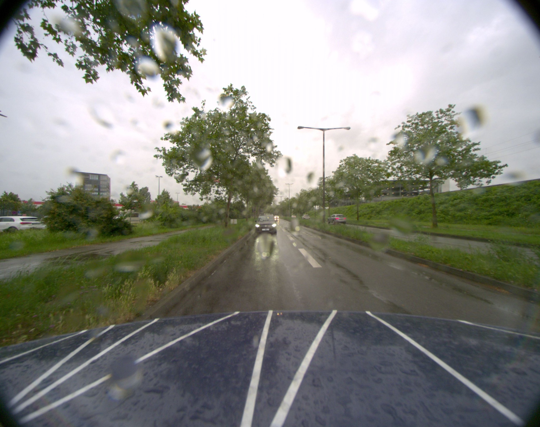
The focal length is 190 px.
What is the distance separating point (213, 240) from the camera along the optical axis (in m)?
9.88

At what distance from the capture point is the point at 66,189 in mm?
12061

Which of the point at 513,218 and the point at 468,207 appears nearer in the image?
the point at 513,218

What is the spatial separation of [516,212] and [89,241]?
127 feet

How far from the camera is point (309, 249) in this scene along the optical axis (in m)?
8.78

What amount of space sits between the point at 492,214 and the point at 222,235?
1254 inches

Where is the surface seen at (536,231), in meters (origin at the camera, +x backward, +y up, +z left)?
(-15.34, -1.28, -21.50)

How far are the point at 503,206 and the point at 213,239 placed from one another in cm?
3421

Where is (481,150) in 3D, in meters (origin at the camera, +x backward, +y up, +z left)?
(-13.20, 4.49, -14.62)

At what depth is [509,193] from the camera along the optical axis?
24606 mm

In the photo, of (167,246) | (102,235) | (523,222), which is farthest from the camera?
(523,222)

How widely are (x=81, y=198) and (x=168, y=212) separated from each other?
9219 mm

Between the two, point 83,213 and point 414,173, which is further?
point 414,173

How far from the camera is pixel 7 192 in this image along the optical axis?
3143cm

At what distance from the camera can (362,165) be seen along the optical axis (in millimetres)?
30708

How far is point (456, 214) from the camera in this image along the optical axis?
2651cm

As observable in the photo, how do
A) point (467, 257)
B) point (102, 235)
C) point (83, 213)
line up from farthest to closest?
1. point (102, 235)
2. point (83, 213)
3. point (467, 257)

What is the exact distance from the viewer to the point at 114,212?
13324mm

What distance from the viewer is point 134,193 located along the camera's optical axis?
25.2 m

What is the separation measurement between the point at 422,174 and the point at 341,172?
44.5 feet

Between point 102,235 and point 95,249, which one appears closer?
point 95,249

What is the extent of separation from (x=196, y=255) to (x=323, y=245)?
6004mm

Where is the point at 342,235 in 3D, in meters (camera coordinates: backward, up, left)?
(-11.83, -1.26, -4.44)
